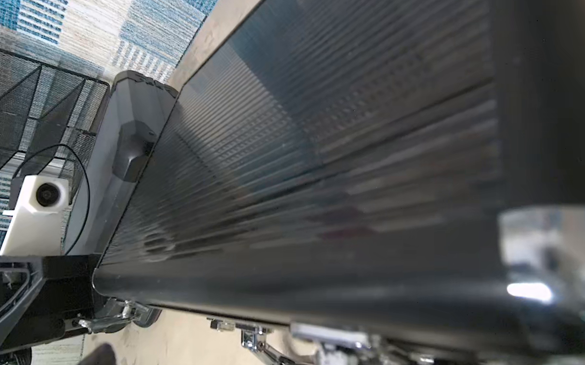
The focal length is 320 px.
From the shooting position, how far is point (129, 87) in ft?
1.413

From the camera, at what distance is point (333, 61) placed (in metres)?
0.126

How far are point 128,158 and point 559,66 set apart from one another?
36.4 cm

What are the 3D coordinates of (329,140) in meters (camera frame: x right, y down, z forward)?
(0.012, -0.013, 0.107)

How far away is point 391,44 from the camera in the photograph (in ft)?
0.343

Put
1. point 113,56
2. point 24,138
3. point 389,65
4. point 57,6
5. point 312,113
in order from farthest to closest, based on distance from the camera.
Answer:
point 24,138
point 113,56
point 57,6
point 312,113
point 389,65

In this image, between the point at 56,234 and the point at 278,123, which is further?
the point at 56,234

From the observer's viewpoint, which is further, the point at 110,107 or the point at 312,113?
the point at 110,107

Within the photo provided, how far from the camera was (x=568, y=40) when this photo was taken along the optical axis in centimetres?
7.0

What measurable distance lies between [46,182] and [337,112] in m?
0.313

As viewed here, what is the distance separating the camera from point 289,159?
4.69 inches

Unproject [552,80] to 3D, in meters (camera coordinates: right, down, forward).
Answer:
(0.051, -0.019, 0.067)

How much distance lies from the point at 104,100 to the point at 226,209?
0.657 meters

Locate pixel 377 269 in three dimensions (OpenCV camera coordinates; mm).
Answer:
(19, 18, 75)

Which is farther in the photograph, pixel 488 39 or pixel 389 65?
pixel 389 65

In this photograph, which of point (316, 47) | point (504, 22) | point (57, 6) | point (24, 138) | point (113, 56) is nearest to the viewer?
point (504, 22)

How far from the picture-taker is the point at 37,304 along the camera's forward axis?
261mm

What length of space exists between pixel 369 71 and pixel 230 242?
75 millimetres

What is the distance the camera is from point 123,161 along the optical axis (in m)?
0.348

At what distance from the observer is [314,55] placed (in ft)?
0.459

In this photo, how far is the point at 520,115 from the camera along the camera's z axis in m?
0.066

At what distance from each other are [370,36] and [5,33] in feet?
2.335

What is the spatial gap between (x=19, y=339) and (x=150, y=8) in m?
0.492
